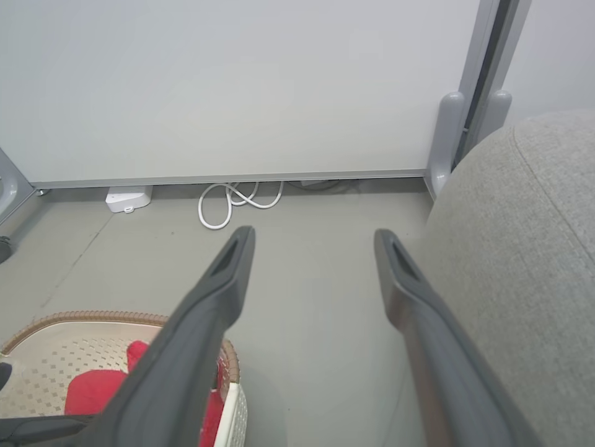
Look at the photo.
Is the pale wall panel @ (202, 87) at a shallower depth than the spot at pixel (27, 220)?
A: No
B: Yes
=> B
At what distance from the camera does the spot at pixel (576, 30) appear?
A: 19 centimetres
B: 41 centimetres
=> B
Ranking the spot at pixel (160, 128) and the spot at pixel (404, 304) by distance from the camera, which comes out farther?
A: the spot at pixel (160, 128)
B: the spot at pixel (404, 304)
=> A
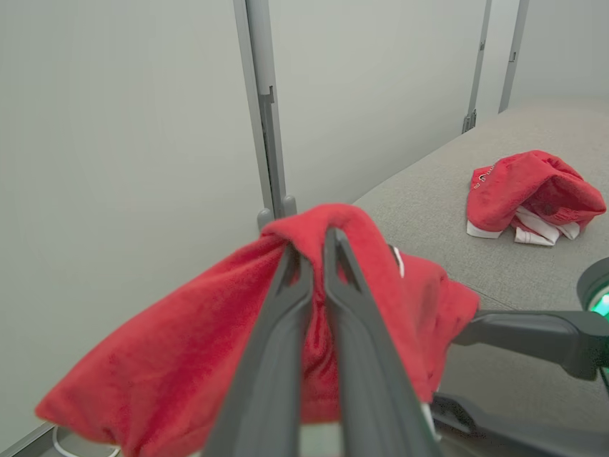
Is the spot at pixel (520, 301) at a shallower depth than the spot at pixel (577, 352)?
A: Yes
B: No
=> B
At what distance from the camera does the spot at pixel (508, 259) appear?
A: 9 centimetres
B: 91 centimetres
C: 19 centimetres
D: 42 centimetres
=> D
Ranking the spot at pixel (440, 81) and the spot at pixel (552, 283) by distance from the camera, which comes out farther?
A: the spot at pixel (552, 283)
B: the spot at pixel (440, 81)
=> B
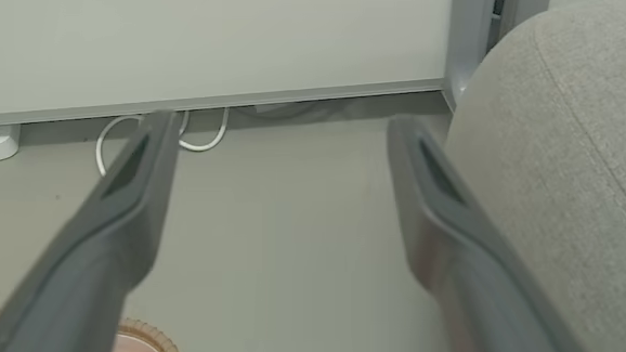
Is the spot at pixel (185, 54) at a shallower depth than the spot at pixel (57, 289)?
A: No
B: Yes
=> A
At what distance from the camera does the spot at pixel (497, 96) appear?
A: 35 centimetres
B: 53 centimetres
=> A
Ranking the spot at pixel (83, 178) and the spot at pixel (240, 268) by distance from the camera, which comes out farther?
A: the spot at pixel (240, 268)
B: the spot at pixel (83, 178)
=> B
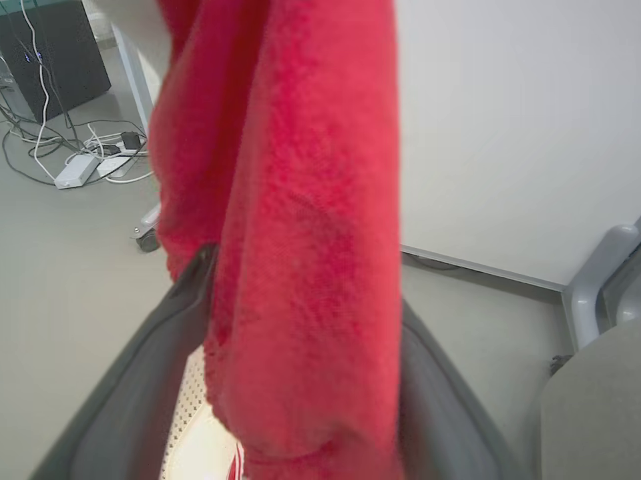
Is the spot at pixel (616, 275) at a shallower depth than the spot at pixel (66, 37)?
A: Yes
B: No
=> A
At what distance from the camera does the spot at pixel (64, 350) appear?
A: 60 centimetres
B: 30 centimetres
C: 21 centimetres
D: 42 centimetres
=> A
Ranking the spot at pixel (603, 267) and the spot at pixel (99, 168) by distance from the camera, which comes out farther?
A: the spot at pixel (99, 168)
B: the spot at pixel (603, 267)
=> A
